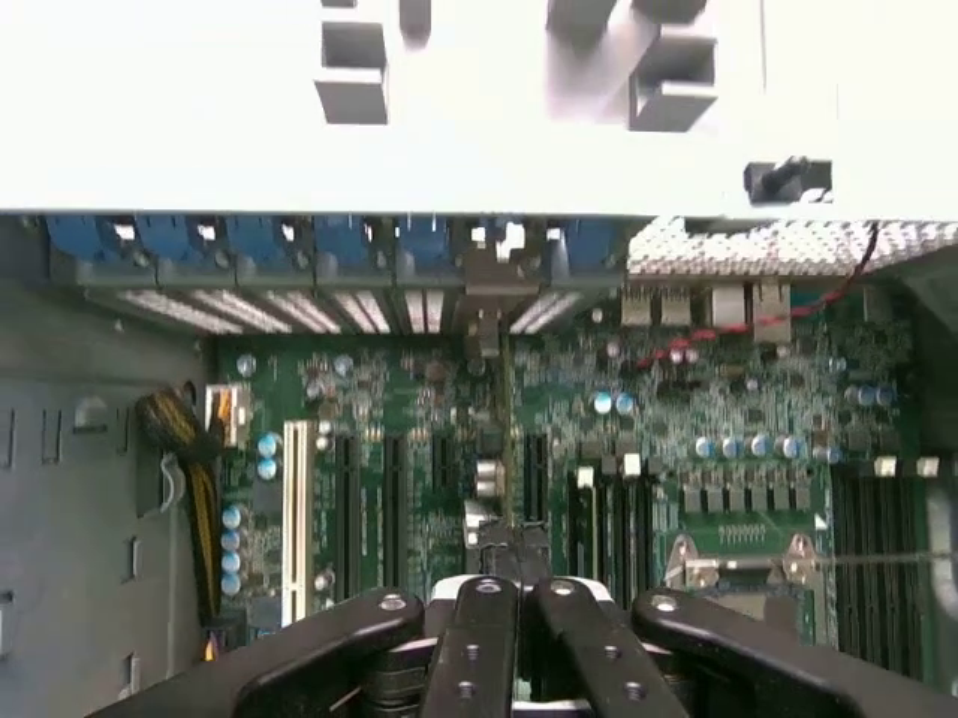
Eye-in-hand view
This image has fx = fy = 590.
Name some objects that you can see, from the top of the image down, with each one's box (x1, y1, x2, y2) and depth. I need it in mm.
- red wire: [638, 221, 880, 368], 267 mm
- green circuit board: [217, 298, 918, 654], 266 mm
- black cable bundle: [135, 387, 229, 625], 186 mm

